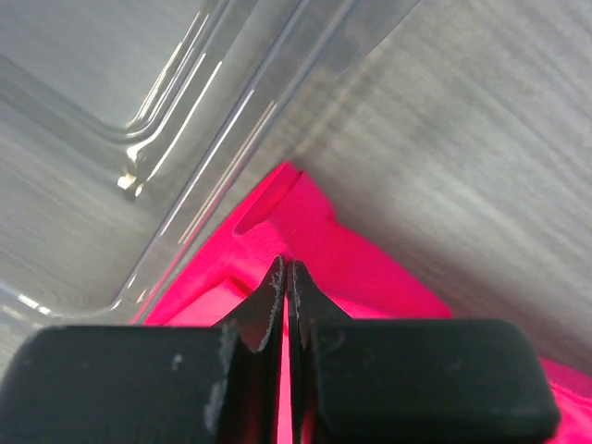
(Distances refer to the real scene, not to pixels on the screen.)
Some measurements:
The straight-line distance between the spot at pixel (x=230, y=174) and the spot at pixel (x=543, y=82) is 17.7 centimeters.
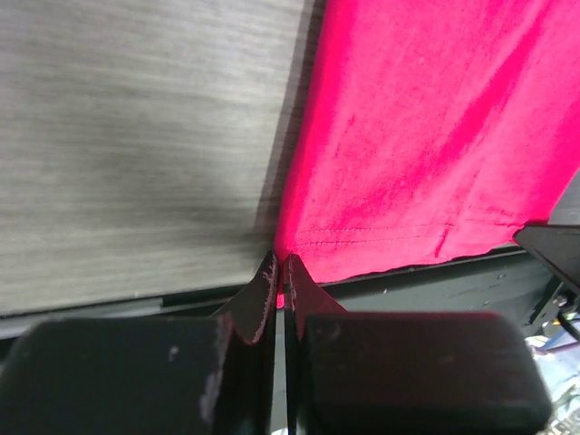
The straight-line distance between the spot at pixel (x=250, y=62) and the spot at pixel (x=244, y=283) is 8.8 centimeters.
